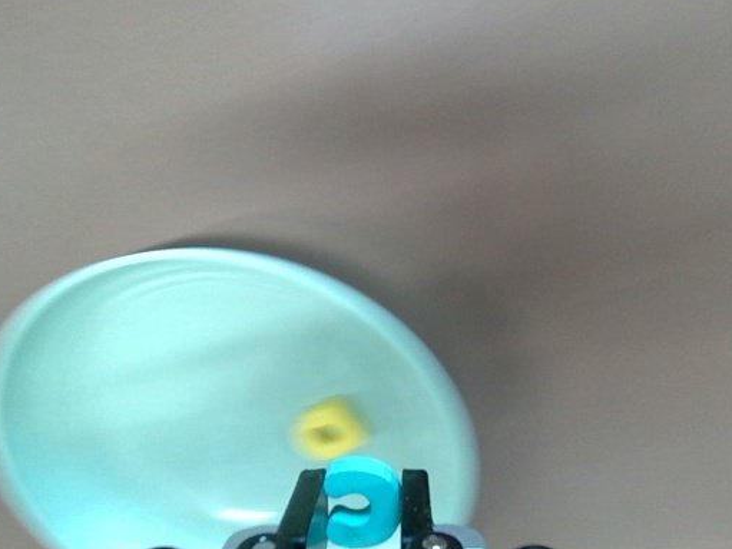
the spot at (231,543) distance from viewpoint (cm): 14.0
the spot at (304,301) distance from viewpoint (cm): 21.3
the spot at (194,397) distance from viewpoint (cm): 24.2
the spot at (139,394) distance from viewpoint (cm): 24.4
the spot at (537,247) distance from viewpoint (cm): 20.3
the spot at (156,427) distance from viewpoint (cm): 25.0
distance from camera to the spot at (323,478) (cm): 15.2
